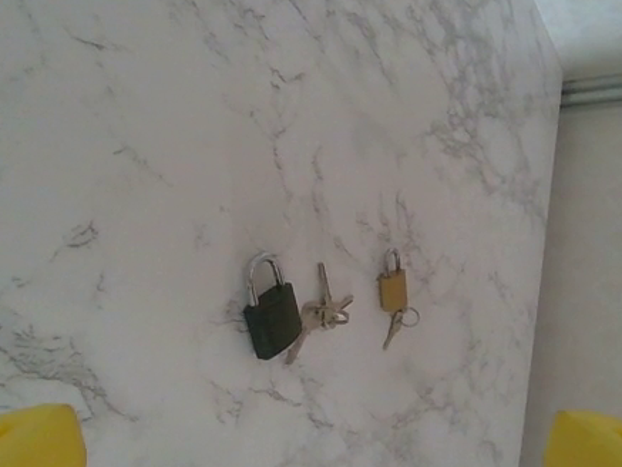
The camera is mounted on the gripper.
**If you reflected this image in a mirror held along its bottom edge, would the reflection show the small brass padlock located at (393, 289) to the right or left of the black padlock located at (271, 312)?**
right

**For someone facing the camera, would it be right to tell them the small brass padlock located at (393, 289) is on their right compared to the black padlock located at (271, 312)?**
no

